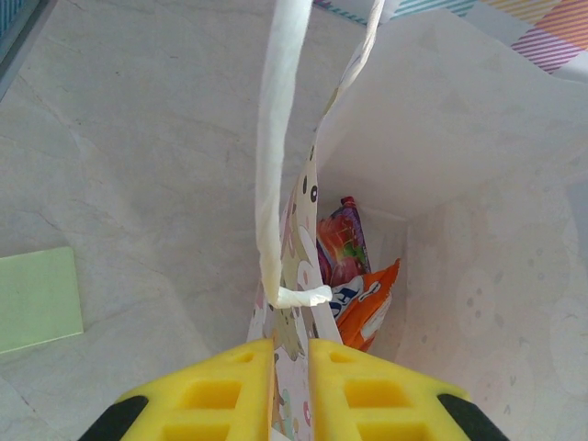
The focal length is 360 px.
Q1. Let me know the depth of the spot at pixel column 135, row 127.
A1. The spot at pixel column 135, row 127 sits about 376 mm away.

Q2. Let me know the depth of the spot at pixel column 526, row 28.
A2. The spot at pixel column 526, row 28 sits about 488 mm away.

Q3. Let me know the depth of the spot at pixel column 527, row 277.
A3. The spot at pixel column 527, row 277 sits about 225 mm away.

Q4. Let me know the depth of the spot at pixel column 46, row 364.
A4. The spot at pixel column 46, row 364 sits about 298 mm away.

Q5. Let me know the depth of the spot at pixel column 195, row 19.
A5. The spot at pixel column 195, row 19 sits about 434 mm away.

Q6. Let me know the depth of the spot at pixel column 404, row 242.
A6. The spot at pixel column 404, row 242 sits about 370 mm away.

